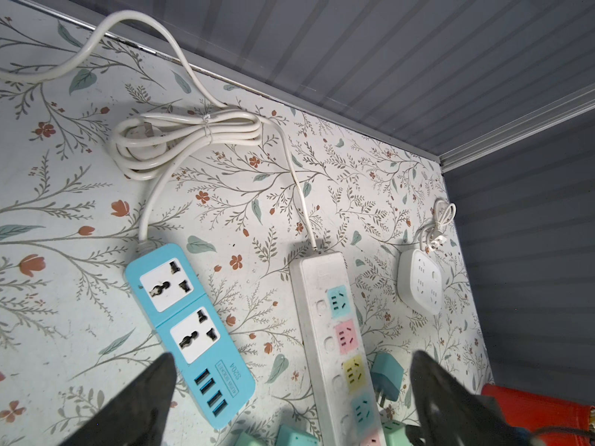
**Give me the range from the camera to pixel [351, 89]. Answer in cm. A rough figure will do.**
46 cm.

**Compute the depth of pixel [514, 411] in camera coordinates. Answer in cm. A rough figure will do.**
48 cm.

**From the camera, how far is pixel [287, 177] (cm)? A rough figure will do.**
37 cm.

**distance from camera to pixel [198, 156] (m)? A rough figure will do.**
0.30 m.

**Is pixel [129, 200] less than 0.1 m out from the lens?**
No.

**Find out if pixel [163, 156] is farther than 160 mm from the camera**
Yes.

